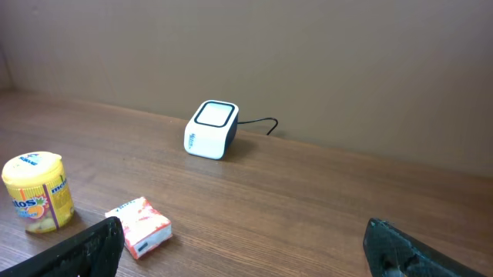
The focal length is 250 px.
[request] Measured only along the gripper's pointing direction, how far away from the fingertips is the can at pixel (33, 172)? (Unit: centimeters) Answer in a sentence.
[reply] The axial distance from the jaws to the can at pixel (33, 172) is 17.3 cm.
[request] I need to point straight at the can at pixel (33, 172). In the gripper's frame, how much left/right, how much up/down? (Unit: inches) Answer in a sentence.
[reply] Aligning the claw with the can at pixel (33, 172) in the gripper's frame takes 9.8 in to the left and 3.4 in down.
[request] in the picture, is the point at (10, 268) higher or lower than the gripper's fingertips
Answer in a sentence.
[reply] The point at (10, 268) is lower in the picture.
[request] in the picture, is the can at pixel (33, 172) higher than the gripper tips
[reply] Yes.
